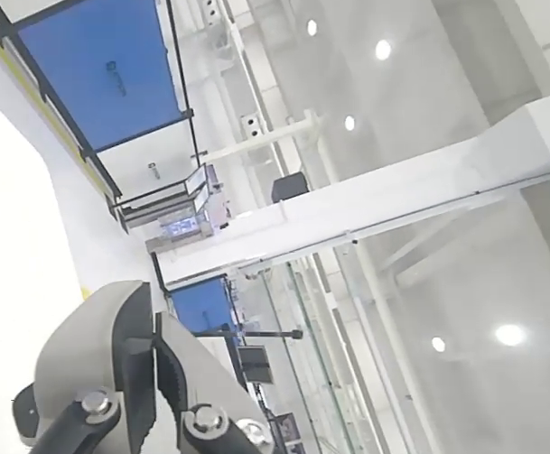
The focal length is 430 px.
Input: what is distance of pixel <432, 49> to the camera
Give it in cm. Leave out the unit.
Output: 417
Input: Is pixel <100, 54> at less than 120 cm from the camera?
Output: no
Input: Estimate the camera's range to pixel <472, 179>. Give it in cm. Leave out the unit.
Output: 384
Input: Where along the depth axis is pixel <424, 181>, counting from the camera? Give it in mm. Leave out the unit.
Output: 3940
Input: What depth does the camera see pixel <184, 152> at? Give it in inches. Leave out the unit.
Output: 144
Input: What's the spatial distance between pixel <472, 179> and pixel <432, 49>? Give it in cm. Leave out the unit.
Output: 115
